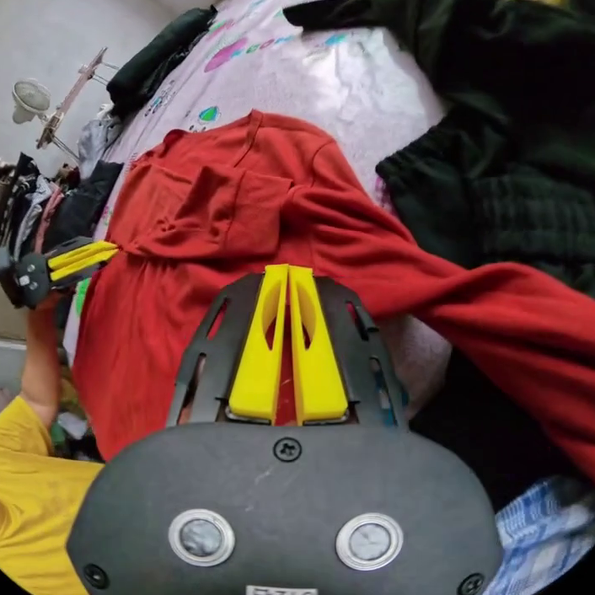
Pixel (233, 129) from pixel (241, 118), distance?
(1) 8.2 cm
(2) 4.4 cm
(3) 2.3 cm
Answer: 3
So is pixel (181, 71) further from the camera than 30 cm, would you say?
(1) Yes
(2) No
Answer: 1
Length of the straight line joining pixel (146, 72) and pixel (181, 71)?
(1) 16.1 cm
(2) 24.6 cm
Answer: 2
what depth is pixel (233, 129) at
(1) 52.8 cm
(2) 31.7 cm
Answer: 2
